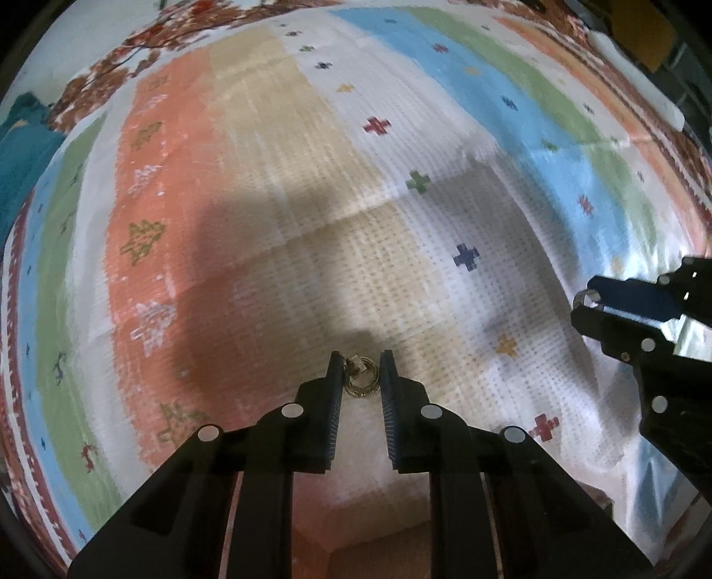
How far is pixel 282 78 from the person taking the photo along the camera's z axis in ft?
0.629

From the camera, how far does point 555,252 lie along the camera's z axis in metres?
0.147

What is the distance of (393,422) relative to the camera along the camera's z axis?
0.076 metres

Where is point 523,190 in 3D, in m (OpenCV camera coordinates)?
(0.114, -0.073, 0.158)

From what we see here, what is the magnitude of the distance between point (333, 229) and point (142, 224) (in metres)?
0.150

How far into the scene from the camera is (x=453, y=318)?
0.458 ft

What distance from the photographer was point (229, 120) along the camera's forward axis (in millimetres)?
177

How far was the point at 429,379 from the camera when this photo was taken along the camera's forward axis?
0.132m

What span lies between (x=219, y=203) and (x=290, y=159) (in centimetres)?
5.6

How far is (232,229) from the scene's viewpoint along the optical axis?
0.501 feet

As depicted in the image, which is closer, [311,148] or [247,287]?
[247,287]

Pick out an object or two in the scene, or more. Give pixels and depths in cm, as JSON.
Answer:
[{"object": "large woven cloth", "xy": [276, 187], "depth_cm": 16.0}]

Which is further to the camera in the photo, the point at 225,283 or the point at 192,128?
the point at 192,128

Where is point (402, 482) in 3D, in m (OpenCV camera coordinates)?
(0.022, 0.098, 0.117)

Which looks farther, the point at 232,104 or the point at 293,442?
the point at 232,104

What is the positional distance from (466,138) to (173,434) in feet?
0.909

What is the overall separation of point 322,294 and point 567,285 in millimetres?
155

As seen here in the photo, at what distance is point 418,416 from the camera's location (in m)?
0.076
